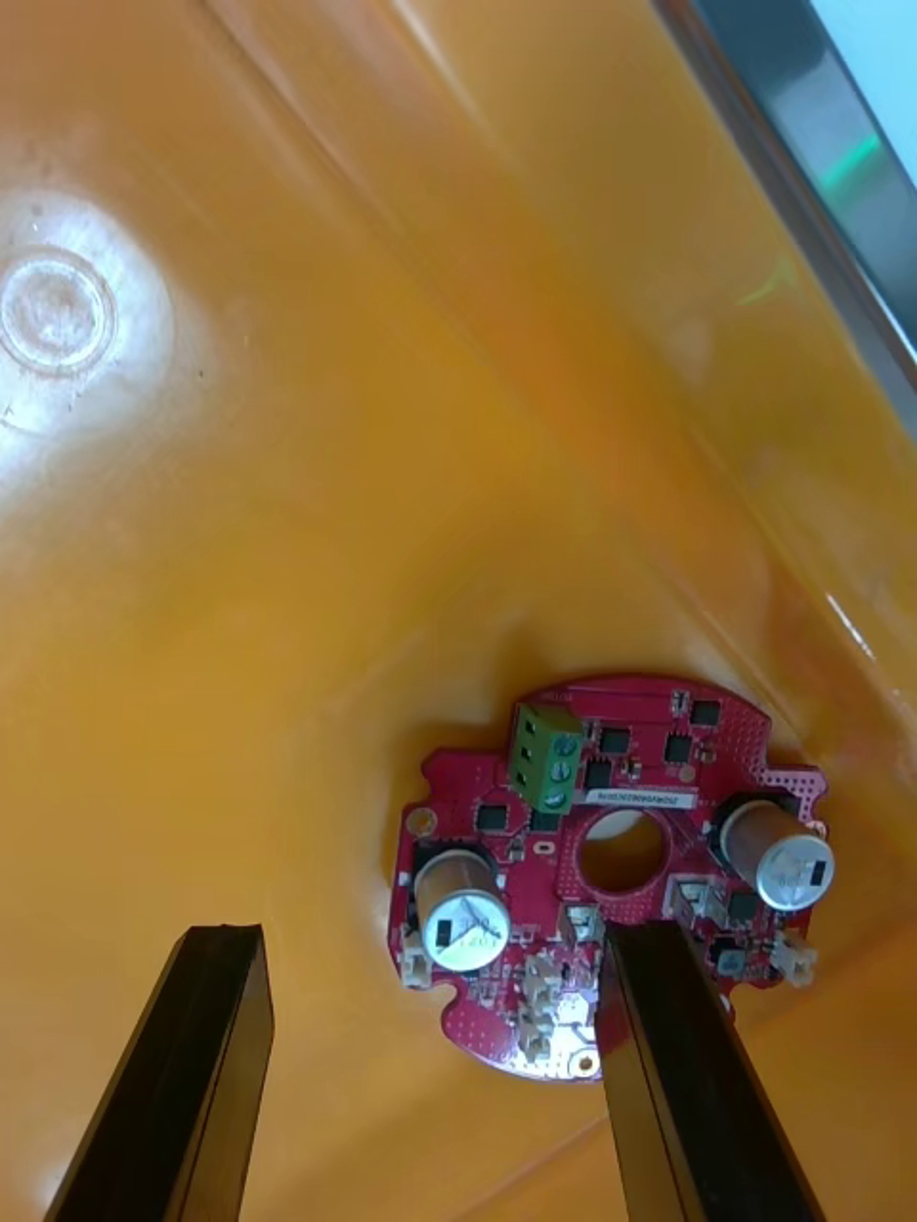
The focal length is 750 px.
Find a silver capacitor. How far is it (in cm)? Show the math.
Pixel: (782, 860)
Opposite edges: (748, 883), (804, 827)
Size in pixels = √((804 − 748)² + (883 − 827)²) = 79 px
Physical size ≈ 1.5 cm
Distance = focal length × physical size / size in pixels = 750 × 1.5 / 79 = 14.2 cm
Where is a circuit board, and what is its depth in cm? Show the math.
Pixel: (677, 760)
Opposite edges: (400, 972), (788, 767)
Size in pixels = √((788 − 400)² + (972 − 767)²) = 439 px
Physical size ≈ 8.7 cm
Distance = focal length × physical size / size in pixels = 750 × 8.7 / 439 = 14.9 cm
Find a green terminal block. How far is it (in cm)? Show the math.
Pixel: (545, 753)
Opposite edges: (536, 810), (553, 705)
Size in pixels = √((553 − 536)² + (810 − 705)²) = 106 px
Physical size ≈ 1.9 cm
Distance = focal length × physical size / size in pixels = 750 × 1.9 / 106 = 13.4 cm
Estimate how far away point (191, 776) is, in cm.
14.4
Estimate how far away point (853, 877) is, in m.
0.166
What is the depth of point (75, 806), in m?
0.144
